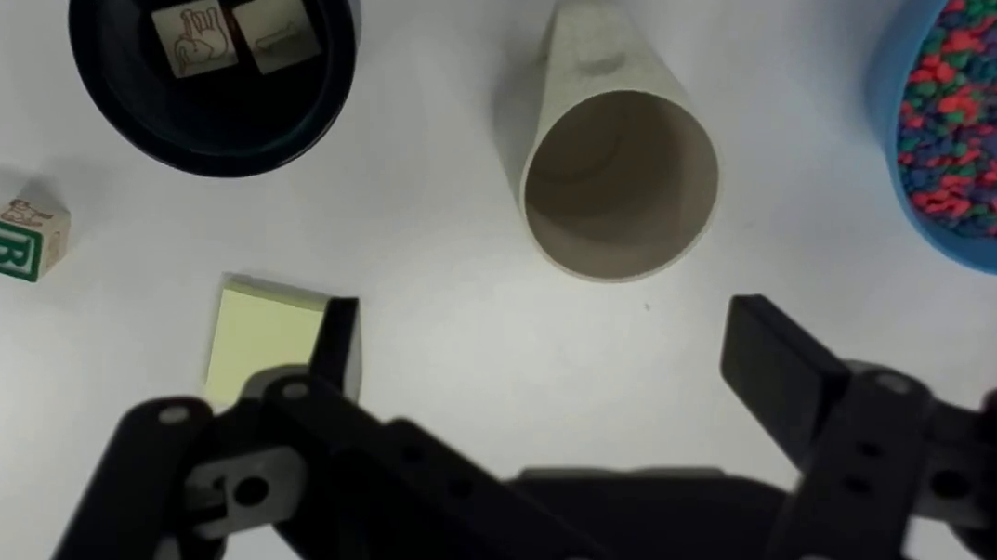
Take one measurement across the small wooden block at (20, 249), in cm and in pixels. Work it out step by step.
Physical size ~ 3.9 cm
Edges: (13, 276), (32, 204)
Size in pixels = sqrt((32 - 13)**2 + (276 - 204)**2) = 74 px
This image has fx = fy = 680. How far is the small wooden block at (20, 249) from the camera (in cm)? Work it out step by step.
Depth = focal length * physical size / size in pixels = 680 * 3.9 / 74 = 35.8 cm
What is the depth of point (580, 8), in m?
0.314
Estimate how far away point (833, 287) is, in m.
0.397
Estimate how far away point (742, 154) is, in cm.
36.4
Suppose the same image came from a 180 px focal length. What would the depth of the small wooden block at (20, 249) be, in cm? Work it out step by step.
Depth = focal length * physical size / size in pixels = 180 * 3.9 / 74 = 9.5 cm
